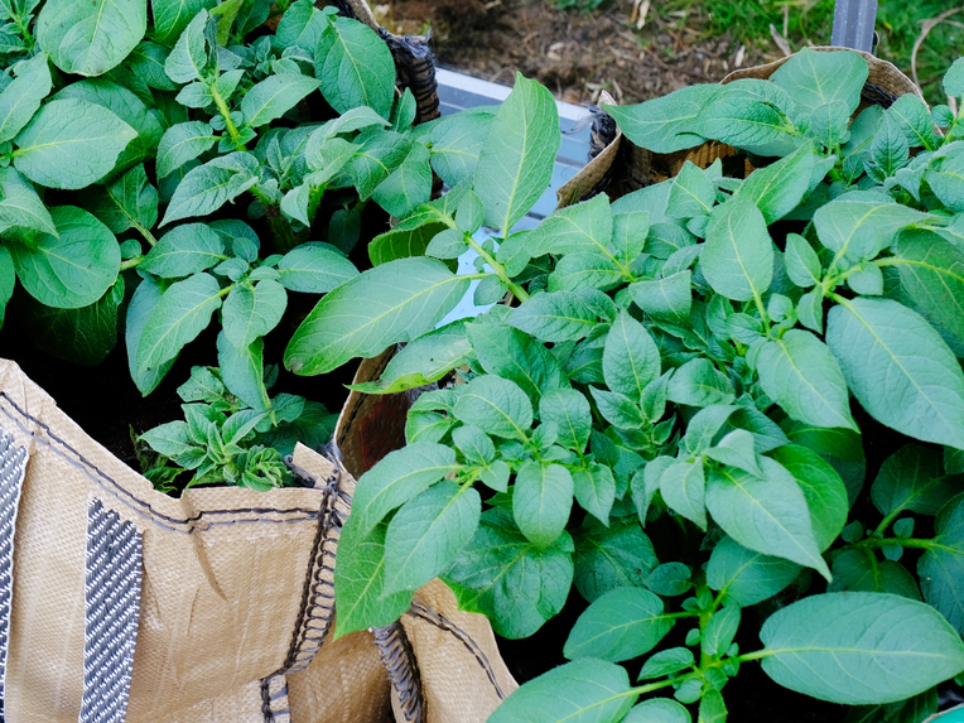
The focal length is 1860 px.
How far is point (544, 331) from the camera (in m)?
0.977
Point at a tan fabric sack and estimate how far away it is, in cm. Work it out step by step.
Pixel: (658, 167)
Endpoints: (559, 188), (901, 72)
Apparent span = √((901 - 559)² + (188 - 72)²) = 361 px
Real span ≈ 22.9 cm
Depth = focal length × real span / apparent span = 1860 × 22.9 / 361 = 118.0 cm
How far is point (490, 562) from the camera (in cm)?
97.0
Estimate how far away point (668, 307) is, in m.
0.962
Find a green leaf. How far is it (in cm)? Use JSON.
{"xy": [861, 647], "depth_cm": 89.3}
